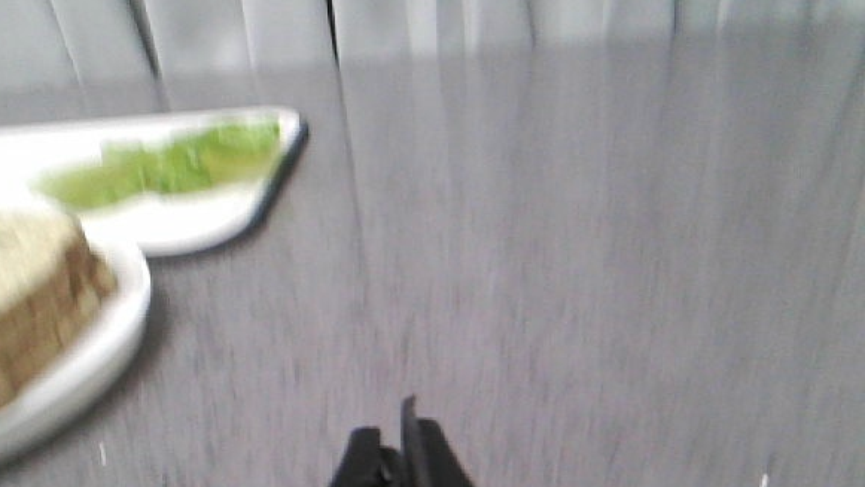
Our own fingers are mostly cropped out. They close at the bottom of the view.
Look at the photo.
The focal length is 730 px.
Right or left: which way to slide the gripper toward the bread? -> Left.
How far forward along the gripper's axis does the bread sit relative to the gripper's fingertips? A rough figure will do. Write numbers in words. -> Nineteen centimetres.
